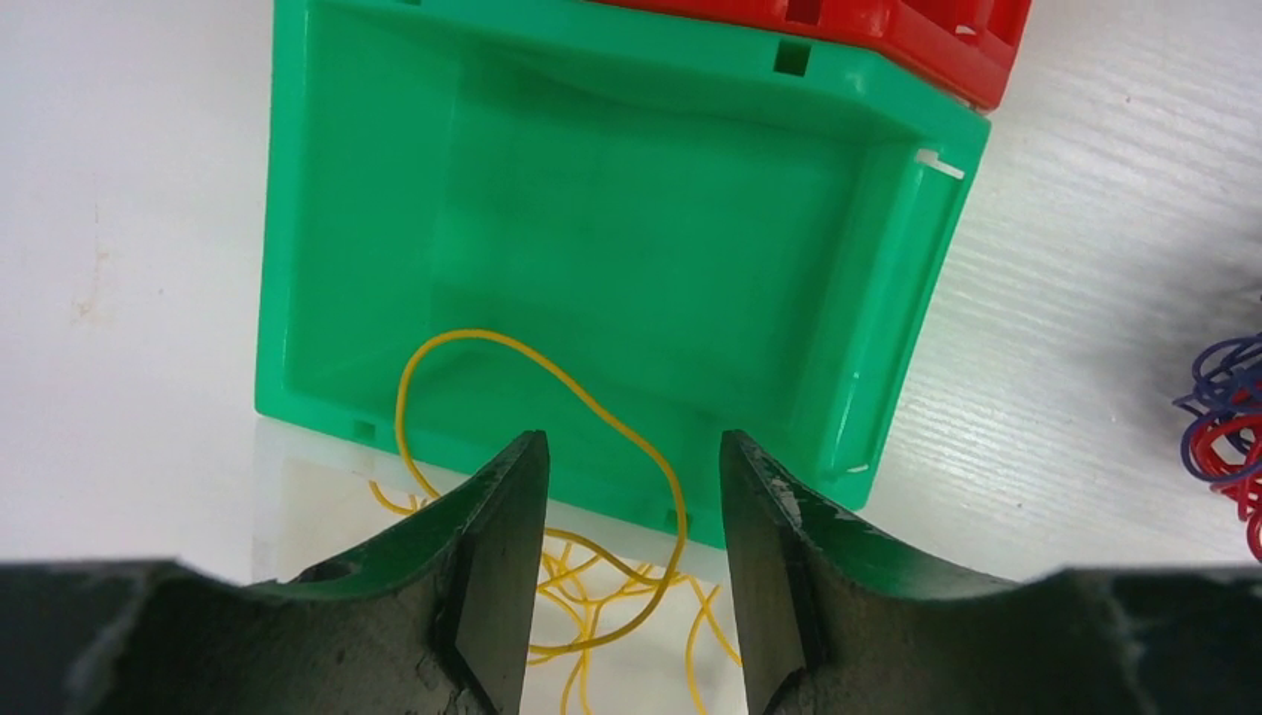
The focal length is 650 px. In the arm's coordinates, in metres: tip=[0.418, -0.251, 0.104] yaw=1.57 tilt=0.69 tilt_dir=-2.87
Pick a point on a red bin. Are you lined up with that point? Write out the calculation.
Red bin: pixel (953, 37)
Spot straight below the gripper: (688, 358)
Offset right in the image: about 0.068 m
Offset up in the image: about 0.090 m
Image right, in the arm's axes = (cos(yaw), sin(yaw)) = (cos(1.57), sin(1.57)) = (0.001, 1.000)
Image up, in the arm's axes = (-sin(yaw), cos(yaw)) = (-1.000, 0.001)
Move = offset right * image right + offset up * image up = 0.068 * (0.001, 1.000) + 0.090 * (-1.000, 0.001) = (-0.090, 0.068) m
New position = tip + move = (0.418, -0.251) + (-0.090, 0.068) = (0.328, -0.183) m
Distance to move = sqrt((-0.090)^2 + 0.068^2) = 0.113 m
Lined up (within 0.02 m)? 0.113 >= 0.02, so no
